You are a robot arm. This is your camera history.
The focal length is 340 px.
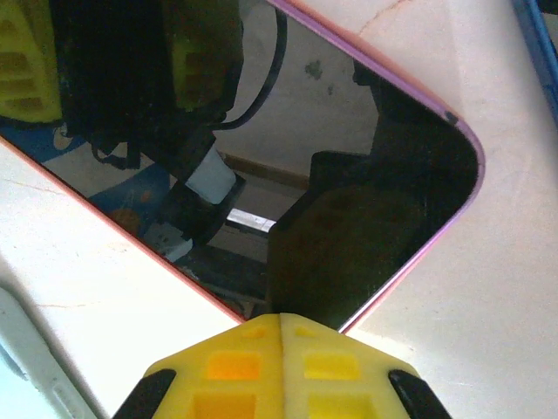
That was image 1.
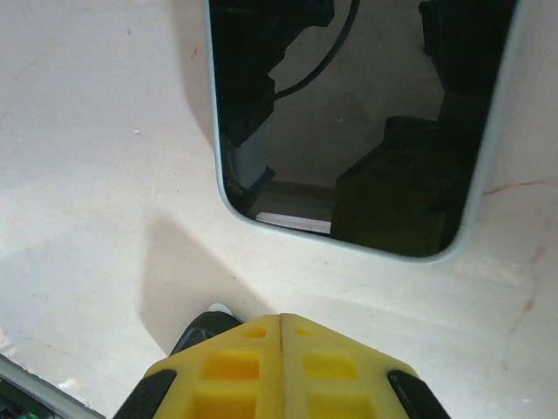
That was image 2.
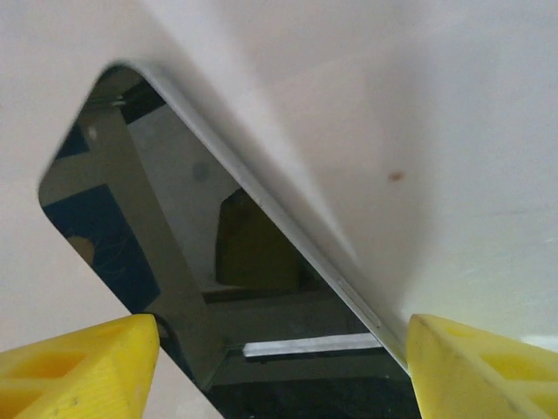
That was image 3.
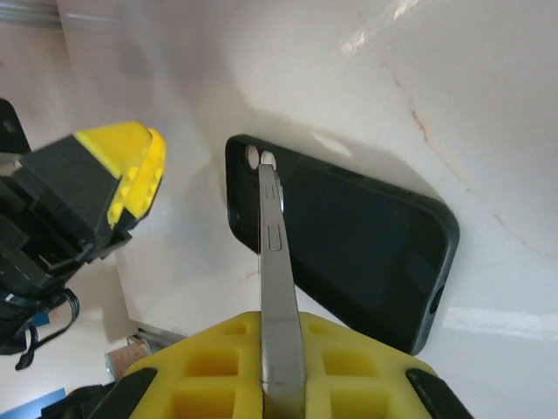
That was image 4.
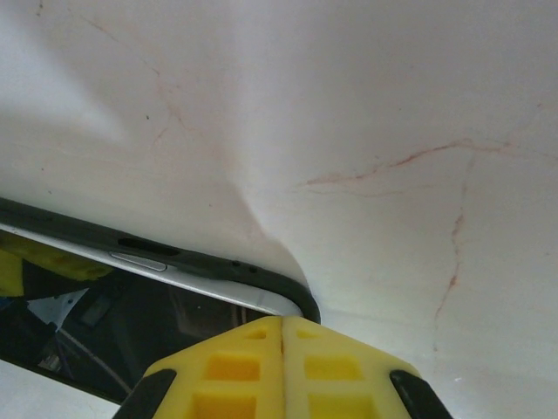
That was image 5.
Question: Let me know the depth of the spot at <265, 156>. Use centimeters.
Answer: Estimated at 8.1 cm.

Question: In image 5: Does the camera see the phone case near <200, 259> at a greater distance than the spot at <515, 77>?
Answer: yes

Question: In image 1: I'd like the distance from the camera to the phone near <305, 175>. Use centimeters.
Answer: Approximately 8.5 cm.

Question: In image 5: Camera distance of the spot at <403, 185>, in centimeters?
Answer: I'd say 7.6 cm.

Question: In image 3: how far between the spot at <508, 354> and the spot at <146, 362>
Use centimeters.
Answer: Around 8.5 cm, point to point.

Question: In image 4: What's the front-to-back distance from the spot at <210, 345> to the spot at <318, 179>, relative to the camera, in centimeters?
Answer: That's about 9.4 cm.

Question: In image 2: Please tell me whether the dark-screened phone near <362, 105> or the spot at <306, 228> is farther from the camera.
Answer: The spot at <306, 228> sits farther back.

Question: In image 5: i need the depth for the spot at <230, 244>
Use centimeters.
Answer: 9.5 cm from the camera.

